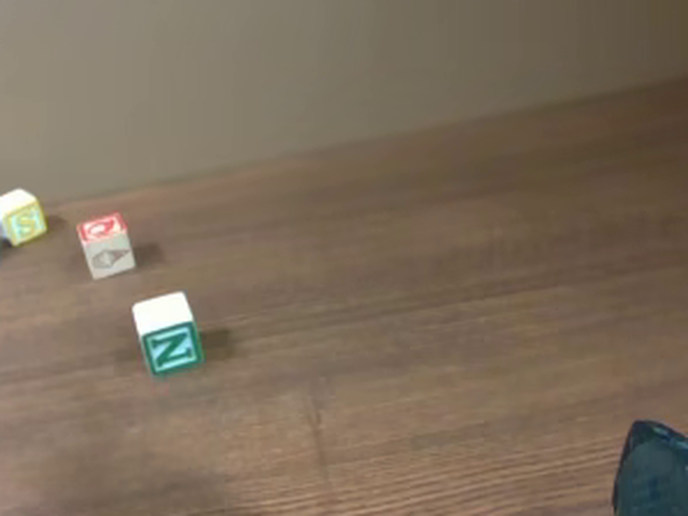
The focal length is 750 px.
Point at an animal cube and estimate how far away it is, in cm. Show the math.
Pixel: (160, 313)
Edges: (158, 297), (177, 368)
Span in the image = √((177 − 158)² + (368 − 297)²) = 73 px
True span ≈ 4.0 cm
Depth = focal length × true span ÷ span in the image = 750 × 4.0 ÷ 73 = 41.1 cm
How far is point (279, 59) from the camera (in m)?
0.609
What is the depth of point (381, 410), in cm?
35.7
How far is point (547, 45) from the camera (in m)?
0.634
